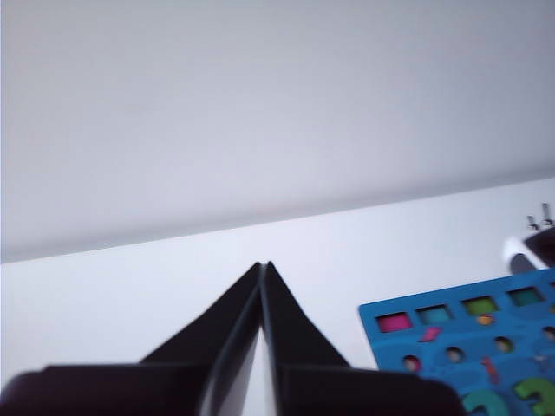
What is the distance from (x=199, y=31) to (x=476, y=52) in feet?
1.236

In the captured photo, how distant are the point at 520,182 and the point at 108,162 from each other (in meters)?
0.652

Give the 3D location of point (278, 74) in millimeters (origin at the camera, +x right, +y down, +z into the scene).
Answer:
(-8, -173, 509)

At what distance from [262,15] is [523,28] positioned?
36.9cm

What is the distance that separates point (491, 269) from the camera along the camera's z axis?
0.474 meters

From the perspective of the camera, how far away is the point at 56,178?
54.3 cm

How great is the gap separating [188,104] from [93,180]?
17.6cm

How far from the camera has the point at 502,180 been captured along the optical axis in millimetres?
657

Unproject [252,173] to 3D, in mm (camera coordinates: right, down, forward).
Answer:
(-47, -52, 575)

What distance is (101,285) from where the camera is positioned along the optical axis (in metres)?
0.532

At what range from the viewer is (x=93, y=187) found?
0.556m

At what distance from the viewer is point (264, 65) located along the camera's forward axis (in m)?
0.500

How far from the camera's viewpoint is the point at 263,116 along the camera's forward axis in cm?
53.4

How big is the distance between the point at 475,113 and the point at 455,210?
14.9cm

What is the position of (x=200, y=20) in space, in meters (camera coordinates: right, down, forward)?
(-0.098, -0.221, 0.462)

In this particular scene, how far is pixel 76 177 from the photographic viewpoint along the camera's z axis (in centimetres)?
54.6

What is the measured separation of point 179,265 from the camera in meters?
0.555

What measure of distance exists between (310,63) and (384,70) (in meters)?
0.106
